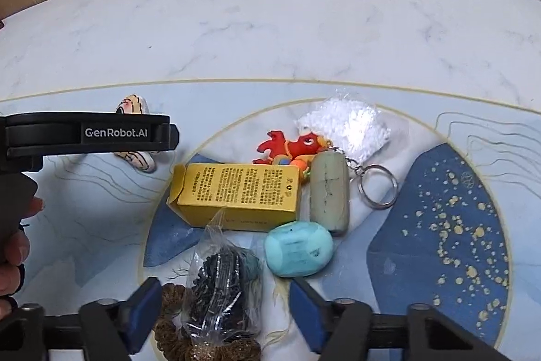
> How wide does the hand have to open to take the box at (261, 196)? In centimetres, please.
4.0 centimeters
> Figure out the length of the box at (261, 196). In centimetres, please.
7.8 centimeters
